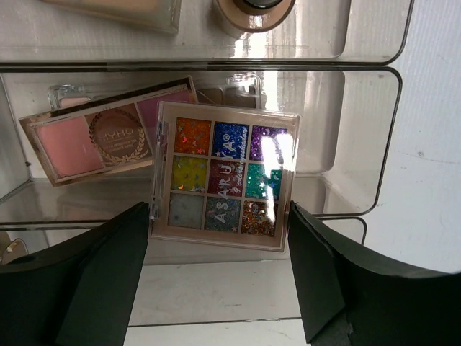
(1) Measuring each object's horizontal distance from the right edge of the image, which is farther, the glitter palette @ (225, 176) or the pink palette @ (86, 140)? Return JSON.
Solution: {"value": "the pink palette"}
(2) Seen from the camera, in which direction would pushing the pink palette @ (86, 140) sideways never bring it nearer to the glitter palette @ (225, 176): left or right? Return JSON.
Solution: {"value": "left"}
